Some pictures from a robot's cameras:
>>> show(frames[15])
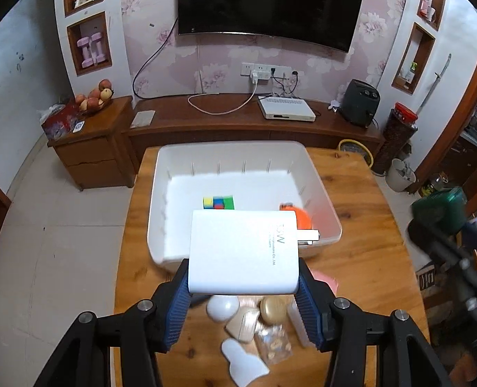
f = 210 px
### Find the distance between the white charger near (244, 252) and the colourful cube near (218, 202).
27.6cm

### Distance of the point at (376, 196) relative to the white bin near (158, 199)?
53.2cm

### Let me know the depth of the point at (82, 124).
89.1cm

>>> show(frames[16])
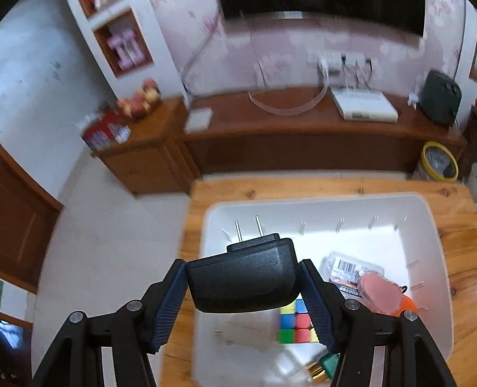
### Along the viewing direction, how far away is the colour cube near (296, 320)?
19.7cm

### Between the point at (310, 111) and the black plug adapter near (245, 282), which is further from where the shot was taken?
the point at (310, 111)

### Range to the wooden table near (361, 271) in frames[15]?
35.8cm

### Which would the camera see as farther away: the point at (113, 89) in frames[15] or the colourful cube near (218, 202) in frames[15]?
the point at (113, 89) in frames[15]

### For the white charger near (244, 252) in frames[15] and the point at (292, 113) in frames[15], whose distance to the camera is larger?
the point at (292, 113) in frames[15]

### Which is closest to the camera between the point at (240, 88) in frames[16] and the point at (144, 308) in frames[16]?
the point at (144, 308) in frames[16]

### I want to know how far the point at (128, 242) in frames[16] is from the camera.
113.6cm

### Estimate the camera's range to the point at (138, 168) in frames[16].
105.6cm

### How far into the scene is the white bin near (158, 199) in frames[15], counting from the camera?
36.1cm

